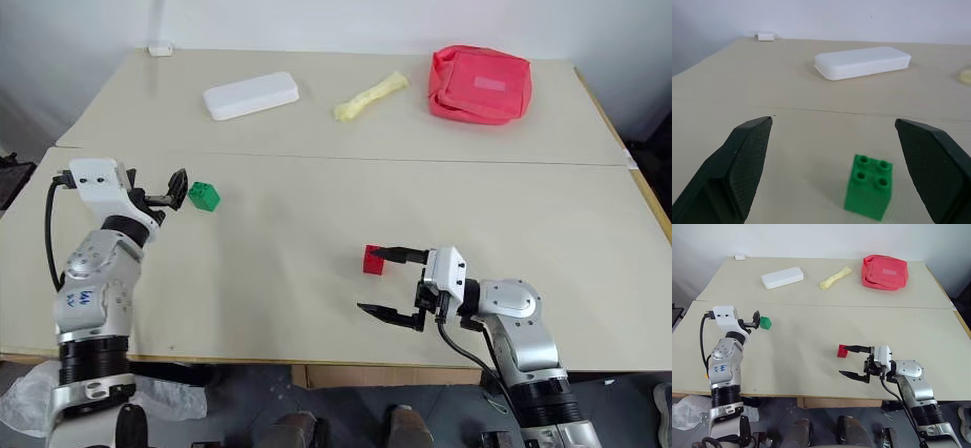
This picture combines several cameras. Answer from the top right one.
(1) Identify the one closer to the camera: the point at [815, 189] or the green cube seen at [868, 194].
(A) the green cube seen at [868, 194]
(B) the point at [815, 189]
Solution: (A) the green cube seen at [868, 194]
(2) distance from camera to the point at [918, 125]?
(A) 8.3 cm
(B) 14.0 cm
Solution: (A) 8.3 cm
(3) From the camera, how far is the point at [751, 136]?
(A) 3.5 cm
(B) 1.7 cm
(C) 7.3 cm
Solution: (C) 7.3 cm
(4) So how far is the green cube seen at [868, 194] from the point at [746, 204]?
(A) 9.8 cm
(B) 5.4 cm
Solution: (A) 9.8 cm
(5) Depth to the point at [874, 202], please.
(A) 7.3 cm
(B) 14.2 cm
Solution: (B) 14.2 cm
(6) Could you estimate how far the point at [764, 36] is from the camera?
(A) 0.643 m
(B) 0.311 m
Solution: (A) 0.643 m
